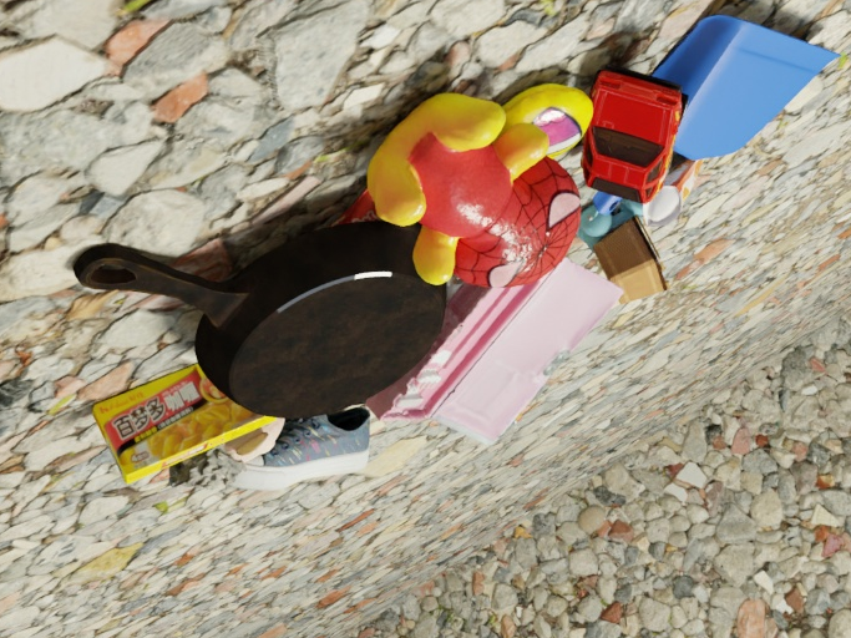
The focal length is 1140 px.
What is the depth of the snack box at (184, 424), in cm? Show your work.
Edges: (124, 481), (272, 417)
Real size ≈ 14.9 cm
Apparent size = √((272 - 124)² + (481 - 417)²) = 161 px
Distance from the camera = focal length · real size / apparent size = 1140 · 14.9 / 161 = 105.5 cm
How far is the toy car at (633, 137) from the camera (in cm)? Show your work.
Edges: (642, 74), (617, 196)
Real size ≈ 11.1 cm
Apparent size = √((642 - 617)² + (196 - 74)²) = 125 px
Distance from the camera = focal length · real size / apparent size = 1140 · 11.1 / 125 = 101.2 cm
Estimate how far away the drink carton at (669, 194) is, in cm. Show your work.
Edges: (702, 161), (646, 224)
Real size ≈ 9.2 cm
Apparent size = √((702 - 646)² + (224 - 161)²) = 84 px
Distance from the camera = focal length · real size / apparent size = 1140 · 9.2 / 84 = 124.9 cm
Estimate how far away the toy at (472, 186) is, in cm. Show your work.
Edges: (351, 207), (580, 206)
Real size ≈ 18.4 cm
Apparent size = √((580 - 351)² + (207 - 206)²) = 229 px
Distance from the camera = focal length · real size / apparent size = 1140 · 18.4 / 229 = 91.6 cm
